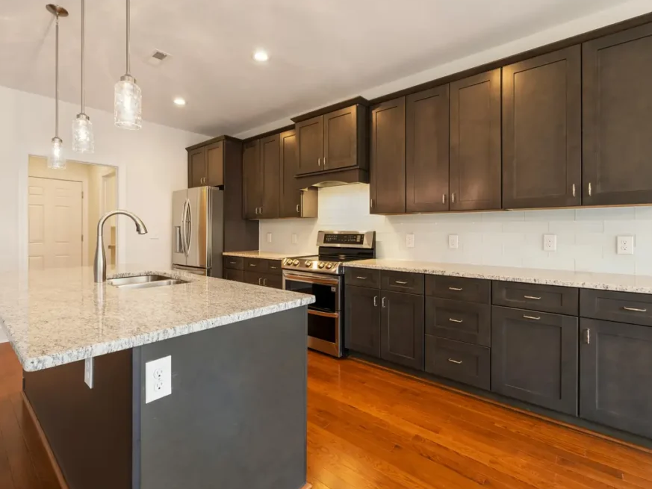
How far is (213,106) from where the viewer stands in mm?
4079

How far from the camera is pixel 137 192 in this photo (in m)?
4.54

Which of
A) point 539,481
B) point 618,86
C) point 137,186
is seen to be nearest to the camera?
point 539,481

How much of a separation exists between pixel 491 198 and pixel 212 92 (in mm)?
2865

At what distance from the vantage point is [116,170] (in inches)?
173

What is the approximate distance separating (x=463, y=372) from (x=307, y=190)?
7.99ft

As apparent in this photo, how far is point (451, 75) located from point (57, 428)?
3372 mm

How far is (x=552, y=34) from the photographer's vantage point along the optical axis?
266 cm

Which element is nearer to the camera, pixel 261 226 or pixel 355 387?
pixel 355 387

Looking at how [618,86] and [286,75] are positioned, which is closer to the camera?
[618,86]

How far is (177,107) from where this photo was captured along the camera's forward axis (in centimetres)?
410

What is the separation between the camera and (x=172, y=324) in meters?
1.08

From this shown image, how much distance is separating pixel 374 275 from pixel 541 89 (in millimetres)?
1755

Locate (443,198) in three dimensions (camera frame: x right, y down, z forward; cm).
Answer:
(94, -37, 293)

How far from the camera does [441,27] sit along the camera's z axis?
260cm

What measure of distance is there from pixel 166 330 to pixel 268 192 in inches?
138

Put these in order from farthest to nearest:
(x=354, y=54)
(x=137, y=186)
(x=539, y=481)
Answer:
(x=137, y=186), (x=354, y=54), (x=539, y=481)

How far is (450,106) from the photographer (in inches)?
113

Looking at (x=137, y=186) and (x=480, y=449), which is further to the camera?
(x=137, y=186)

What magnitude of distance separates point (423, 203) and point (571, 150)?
1051mm

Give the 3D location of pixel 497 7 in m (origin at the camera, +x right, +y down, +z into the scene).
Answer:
(1.11, -1.54, 2.38)

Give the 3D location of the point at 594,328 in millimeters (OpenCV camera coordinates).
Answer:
(1505, 471, 2087)

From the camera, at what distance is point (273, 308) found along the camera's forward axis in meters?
1.37
